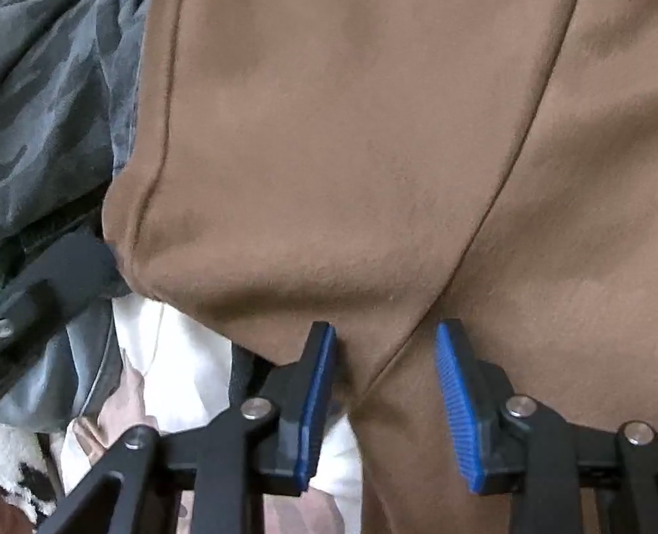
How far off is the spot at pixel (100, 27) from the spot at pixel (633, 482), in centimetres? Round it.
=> ~27 cm
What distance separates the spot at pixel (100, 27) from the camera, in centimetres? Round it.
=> ~16 cm
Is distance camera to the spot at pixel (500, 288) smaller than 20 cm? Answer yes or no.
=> Yes
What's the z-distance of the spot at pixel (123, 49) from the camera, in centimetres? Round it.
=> ~16 cm
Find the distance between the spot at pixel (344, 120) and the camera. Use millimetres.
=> ~126 mm
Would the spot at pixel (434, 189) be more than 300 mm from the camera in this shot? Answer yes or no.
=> No
